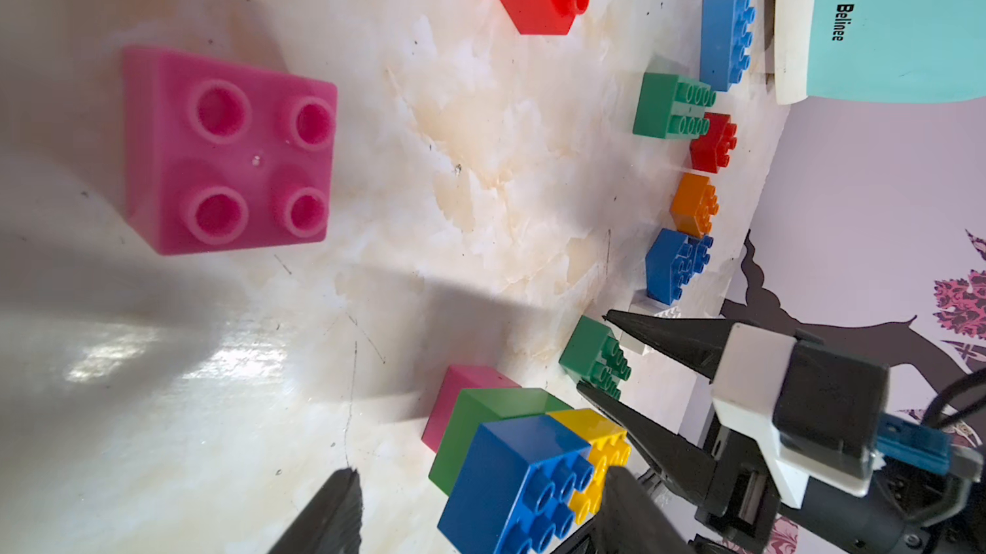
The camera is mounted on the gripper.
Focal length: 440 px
If you scatter-plot the objects' pixel coordinates on matplotlib's default y-up axes without inverting them, which of the blue brick located at (525,469) or the pink brick located at (229,128) is plotted higher? The blue brick.
Suppose the green brick located at (595,363) was accidentally set down in the pink brick located at (229,128)'s spot. To return it, should it go left or right in this view? Right.
Suppose the pink brick located at (229,128) is pushed on its right side, camera view. Does it slide toward the blue brick located at (525,469)? No.
